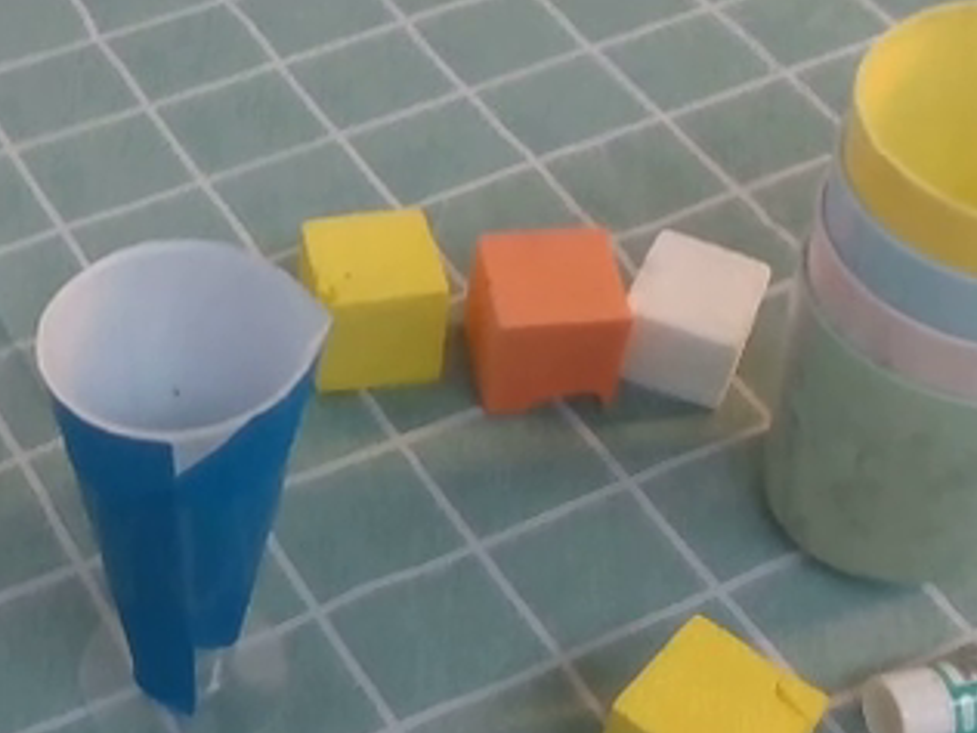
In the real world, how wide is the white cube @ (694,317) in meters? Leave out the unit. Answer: 0.033
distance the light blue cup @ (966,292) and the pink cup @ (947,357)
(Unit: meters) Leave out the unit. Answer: 0.018
